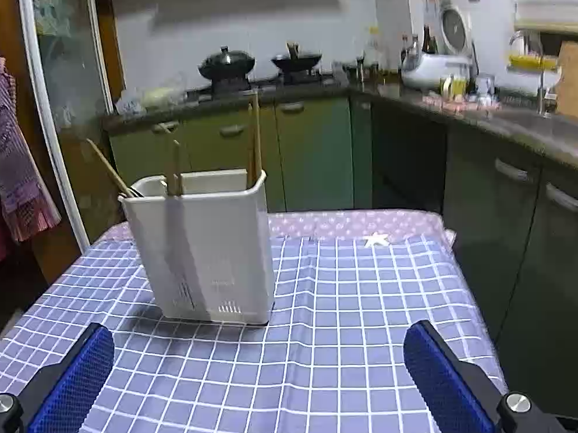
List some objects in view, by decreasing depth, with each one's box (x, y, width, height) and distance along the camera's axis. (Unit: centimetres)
black frying pan: [272, 54, 50, 20]; 183.3 cm
black frying pan: [198, 47, 57, 35]; 178.2 cm
metal faucet: [509, 30, 49, 86]; 89.0 cm
wooden chopstick: [166, 139, 18, 57]; 32.0 cm

